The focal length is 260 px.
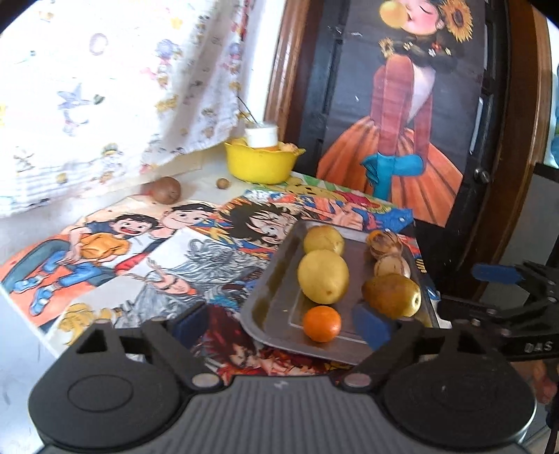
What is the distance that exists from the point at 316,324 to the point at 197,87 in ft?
1.710

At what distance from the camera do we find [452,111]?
76.6 centimetres

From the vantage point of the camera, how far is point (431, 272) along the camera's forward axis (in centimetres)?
106.3

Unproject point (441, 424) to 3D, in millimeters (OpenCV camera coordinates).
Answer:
(32, 37, 35)

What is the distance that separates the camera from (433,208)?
948mm

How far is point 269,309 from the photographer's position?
255 millimetres

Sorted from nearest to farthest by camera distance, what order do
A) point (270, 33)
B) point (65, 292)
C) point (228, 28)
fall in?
point (65, 292) → point (228, 28) → point (270, 33)

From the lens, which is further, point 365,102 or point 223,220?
point 365,102

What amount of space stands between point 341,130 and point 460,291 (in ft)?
2.772

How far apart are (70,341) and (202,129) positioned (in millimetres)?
508

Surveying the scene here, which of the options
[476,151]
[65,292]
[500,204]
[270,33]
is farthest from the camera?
[476,151]

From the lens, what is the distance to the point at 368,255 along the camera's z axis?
15.73 inches

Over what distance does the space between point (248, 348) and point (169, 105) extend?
0.395m

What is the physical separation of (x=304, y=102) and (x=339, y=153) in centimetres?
24.3

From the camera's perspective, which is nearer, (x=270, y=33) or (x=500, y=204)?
(x=270, y=33)

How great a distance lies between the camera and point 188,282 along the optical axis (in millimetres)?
264

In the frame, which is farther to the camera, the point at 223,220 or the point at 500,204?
the point at 500,204

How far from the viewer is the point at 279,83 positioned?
0.688 metres

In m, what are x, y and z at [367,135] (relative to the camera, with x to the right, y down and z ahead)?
(0.326, -0.410, 0.897)

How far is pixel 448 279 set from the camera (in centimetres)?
105.2

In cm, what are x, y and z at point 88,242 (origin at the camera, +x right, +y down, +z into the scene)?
(-26.3, 0.0, 28.1)

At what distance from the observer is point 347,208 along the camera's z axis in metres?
0.530

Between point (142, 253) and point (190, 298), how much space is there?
10.9 centimetres
